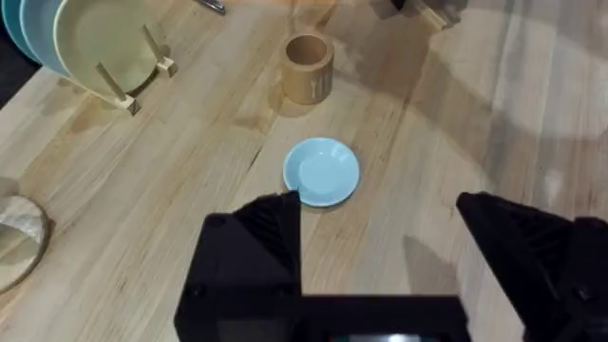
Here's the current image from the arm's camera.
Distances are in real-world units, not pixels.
distance between the spot at pixel 154,301 and the spot at pixel 546,188: 0.398 metres
the spot at pixel 87,189 range from camera: 0.365 metres
the spot at pixel 87,189 distance from the spot at pixel 215,209: 0.140 metres
depth at the spot at pixel 145,240: 0.339 metres
